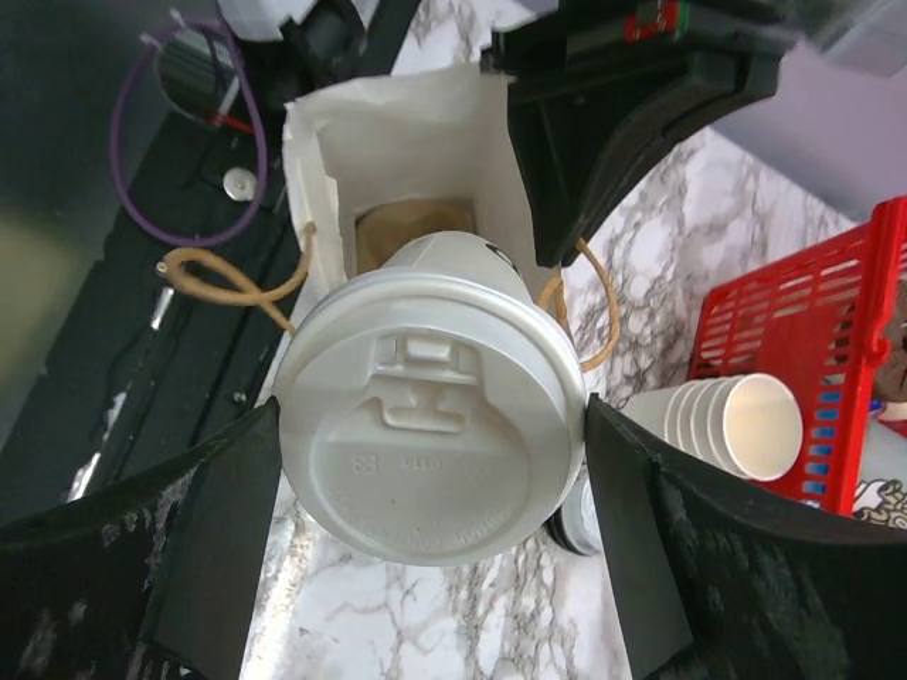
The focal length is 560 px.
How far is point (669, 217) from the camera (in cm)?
68.2
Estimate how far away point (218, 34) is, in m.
0.504
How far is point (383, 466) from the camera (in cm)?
14.9
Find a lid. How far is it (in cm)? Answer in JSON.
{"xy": [430, 390], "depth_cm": 13.9}
